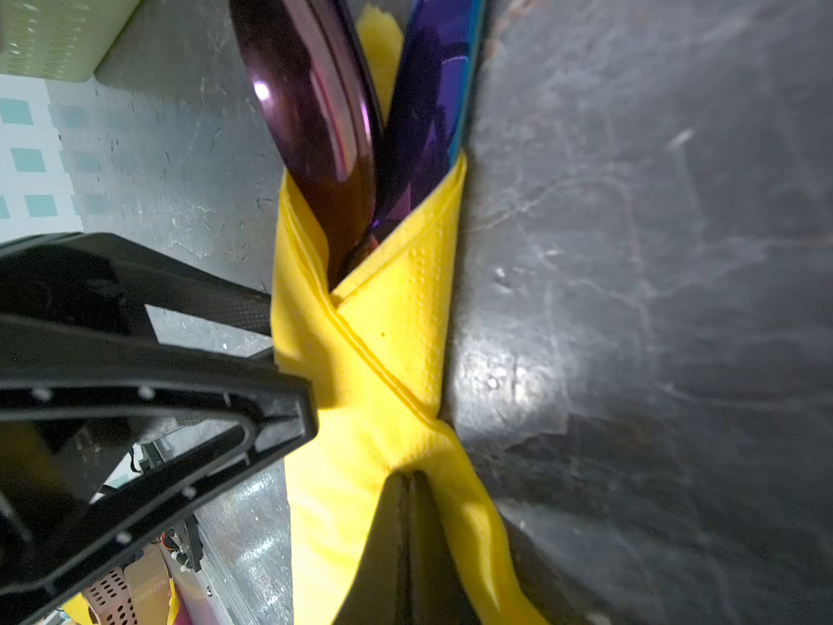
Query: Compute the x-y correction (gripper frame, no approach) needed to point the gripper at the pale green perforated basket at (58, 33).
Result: In the gripper's frame, pointing the fingers straight at the pale green perforated basket at (58, 33) calls for a shift of 175 mm left and 121 mm up.
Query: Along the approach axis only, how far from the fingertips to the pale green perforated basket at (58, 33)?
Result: The pale green perforated basket at (58, 33) is 155 mm ahead.
